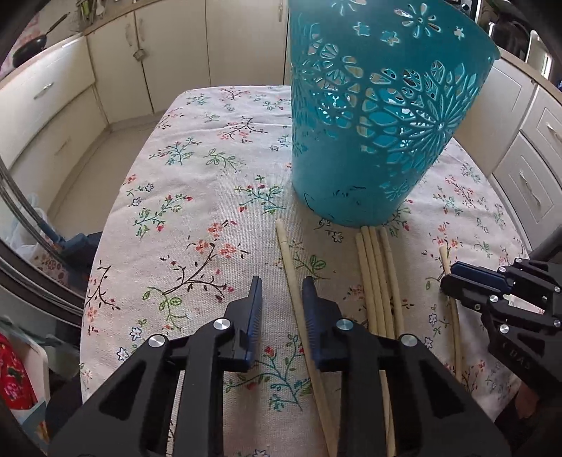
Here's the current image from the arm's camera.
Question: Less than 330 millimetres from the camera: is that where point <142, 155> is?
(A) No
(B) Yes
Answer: (B)

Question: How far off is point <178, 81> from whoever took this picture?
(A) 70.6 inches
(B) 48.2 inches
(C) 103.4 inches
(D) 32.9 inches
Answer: (D)

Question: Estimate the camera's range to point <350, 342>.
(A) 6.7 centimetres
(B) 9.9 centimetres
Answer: (A)

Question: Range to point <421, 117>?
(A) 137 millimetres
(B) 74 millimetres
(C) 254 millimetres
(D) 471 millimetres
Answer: (B)

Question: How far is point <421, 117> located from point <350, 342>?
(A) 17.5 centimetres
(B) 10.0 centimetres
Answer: (B)

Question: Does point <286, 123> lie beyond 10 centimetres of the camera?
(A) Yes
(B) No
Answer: (A)

